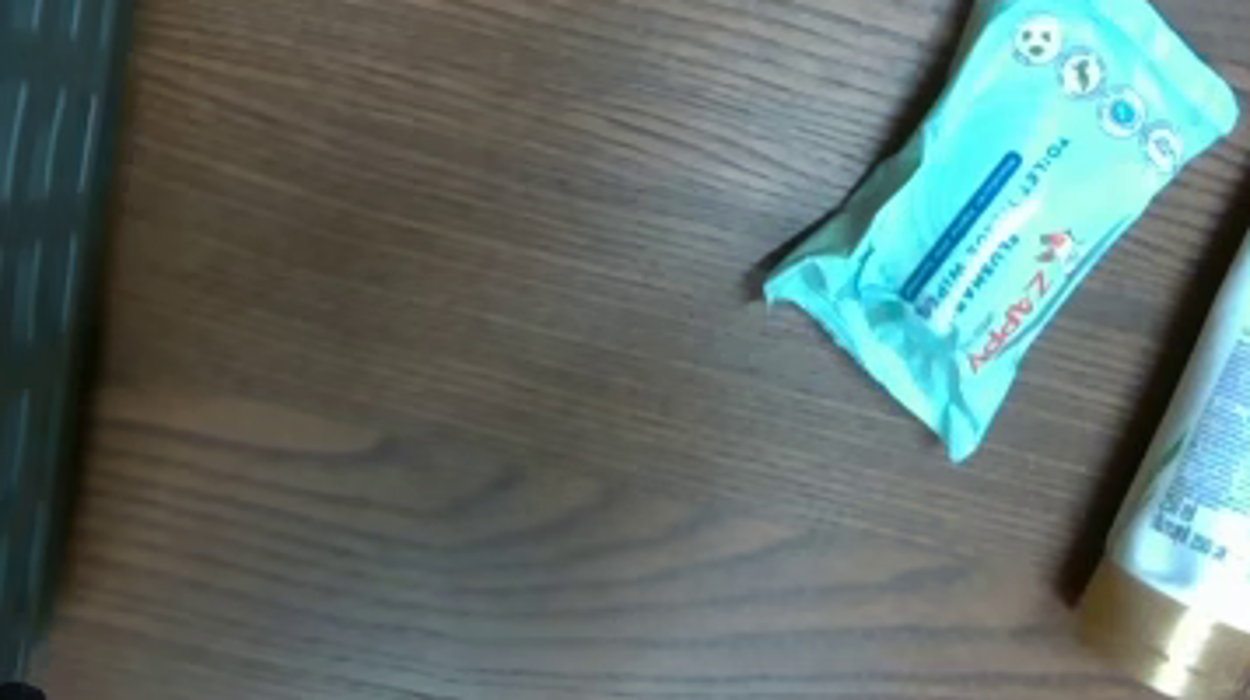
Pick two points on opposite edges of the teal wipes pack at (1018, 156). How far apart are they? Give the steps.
Real size ≈ 12.4 cm
Endpoints: (857, 359), (1143, 1)
Size in the image = √((1143 − 857)² + (359 − 1)²) = 458 px
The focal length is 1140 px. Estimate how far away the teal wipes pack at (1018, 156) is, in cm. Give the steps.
Depth = focal length × real size / size in the image = 1140 × 12.4 / 458 = 30.9 cm
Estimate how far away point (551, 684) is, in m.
0.362
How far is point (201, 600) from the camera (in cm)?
35.8
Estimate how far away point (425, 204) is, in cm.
33.9
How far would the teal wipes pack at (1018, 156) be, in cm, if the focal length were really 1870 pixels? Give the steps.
Depth = focal length × real size / size in the image = 1870 × 12.4 / 458 = 50.6 cm
